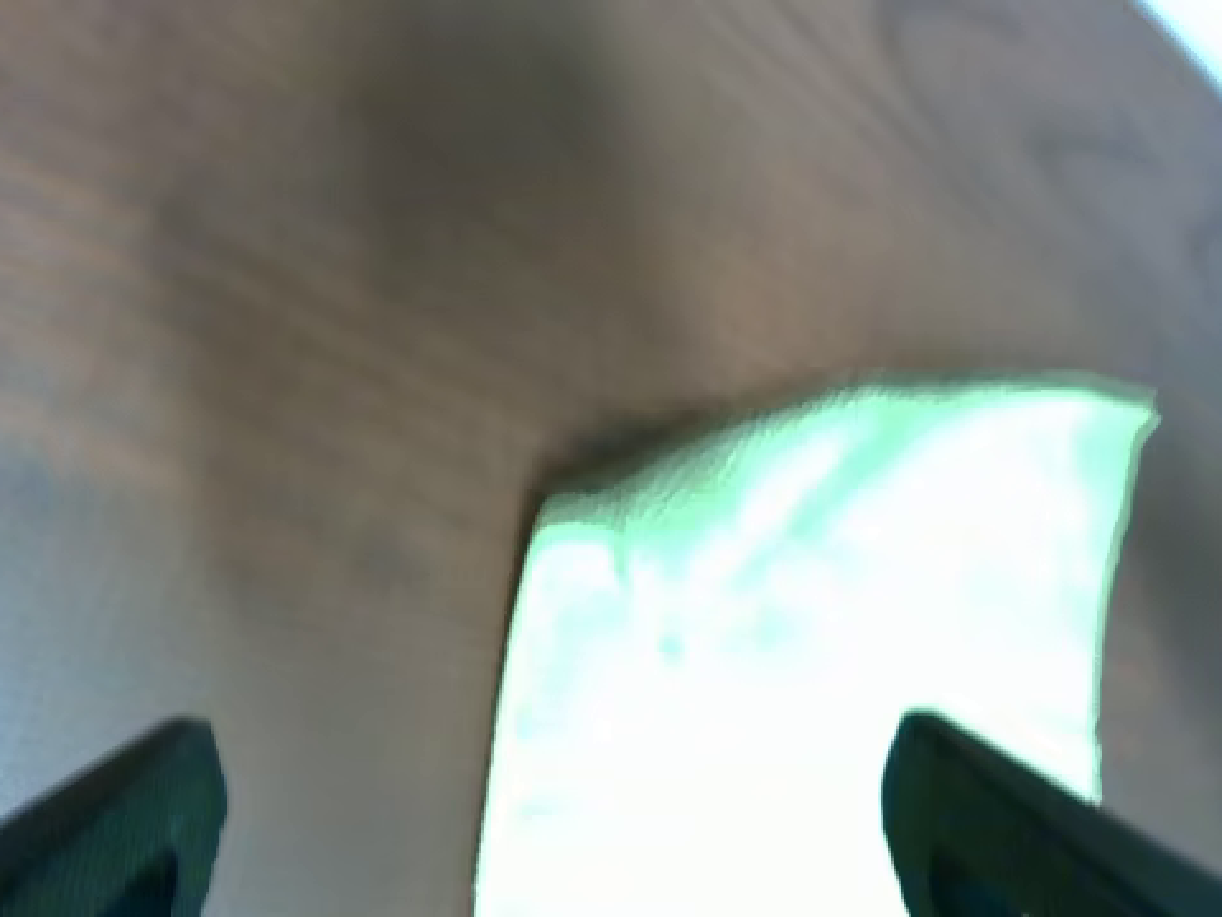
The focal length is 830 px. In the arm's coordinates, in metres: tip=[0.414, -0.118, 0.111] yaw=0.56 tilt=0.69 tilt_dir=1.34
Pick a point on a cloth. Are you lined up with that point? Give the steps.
Cloth: pixel (841, 571)
Going straight down, the gripper lands at: (281, 599)
Gap right in the image ≈ 0.193 m
Gap up in the image ≈ -0.003 m
Image right, in the arm's axes = (cos(yaw), sin(yaw)) = (cos(0.56), sin(0.56)) = (0.847, 0.531)
Image up, in the arm's axes = (-sin(yaw), cos(yaw)) = (-0.531, 0.847)
Move = gap right × image right + gap up × image up = 0.193 × (0.847, 0.531) + (-0.003) × (-0.531, 0.847) = (0.165, 0.100) m
New position = tip + move = (0.414, -0.118) + (0.165, 0.100) = (0.579, -0.018) m
Distance to move = √(0.165² + 0.100²) = 0.193 m
Lined up (within 0.02 m)? 0.193 ≥ 0.02, so no
